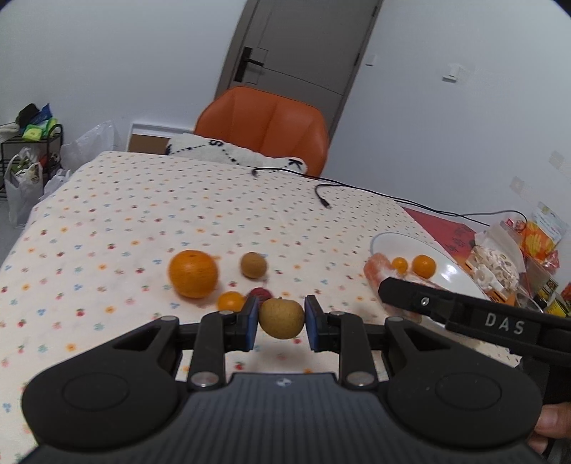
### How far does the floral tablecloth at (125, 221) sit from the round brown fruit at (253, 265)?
Close to 15.9 cm.

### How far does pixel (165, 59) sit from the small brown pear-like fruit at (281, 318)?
Close to 170.2 cm.

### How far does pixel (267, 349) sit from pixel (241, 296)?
Close to 4.8 cm.

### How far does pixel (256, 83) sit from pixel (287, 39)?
Close to 36.8 cm.

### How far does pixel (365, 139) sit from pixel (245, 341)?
Close to 163.3 cm.

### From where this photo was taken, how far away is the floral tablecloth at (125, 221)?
26.5 cm from the camera.

